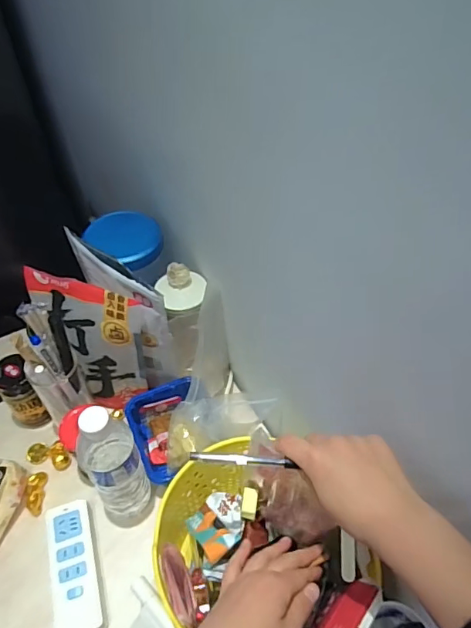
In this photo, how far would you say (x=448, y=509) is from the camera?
0.818 m

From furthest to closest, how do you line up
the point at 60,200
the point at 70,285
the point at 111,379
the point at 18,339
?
the point at 60,200
the point at 111,379
the point at 70,285
the point at 18,339

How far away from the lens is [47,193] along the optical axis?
1.810 m

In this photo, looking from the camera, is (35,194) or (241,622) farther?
(35,194)

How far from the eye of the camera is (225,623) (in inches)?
14.60

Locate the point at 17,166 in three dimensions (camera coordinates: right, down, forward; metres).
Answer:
(-0.791, -0.536, 1.714)

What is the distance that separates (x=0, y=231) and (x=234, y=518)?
0.916 m

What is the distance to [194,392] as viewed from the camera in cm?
68.6

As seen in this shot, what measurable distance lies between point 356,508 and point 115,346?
43.6 cm

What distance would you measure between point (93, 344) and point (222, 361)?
208 millimetres

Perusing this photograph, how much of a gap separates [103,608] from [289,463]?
369mm

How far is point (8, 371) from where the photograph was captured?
0.698m

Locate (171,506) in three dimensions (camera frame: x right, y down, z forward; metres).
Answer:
(-0.077, 0.234, 0.574)

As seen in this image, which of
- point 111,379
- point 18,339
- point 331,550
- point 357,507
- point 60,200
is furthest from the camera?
point 60,200

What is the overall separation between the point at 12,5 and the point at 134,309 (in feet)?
4.338

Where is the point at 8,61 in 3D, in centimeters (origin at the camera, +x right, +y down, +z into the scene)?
(-73.0, -81.2, 151.7)

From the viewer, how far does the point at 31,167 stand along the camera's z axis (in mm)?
1736

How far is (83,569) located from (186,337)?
361mm

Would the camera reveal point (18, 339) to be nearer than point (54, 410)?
Yes

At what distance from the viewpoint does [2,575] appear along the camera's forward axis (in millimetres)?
629

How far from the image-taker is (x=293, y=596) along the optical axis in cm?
40.9

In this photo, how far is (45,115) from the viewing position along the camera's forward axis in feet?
5.487

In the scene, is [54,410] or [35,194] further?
[35,194]
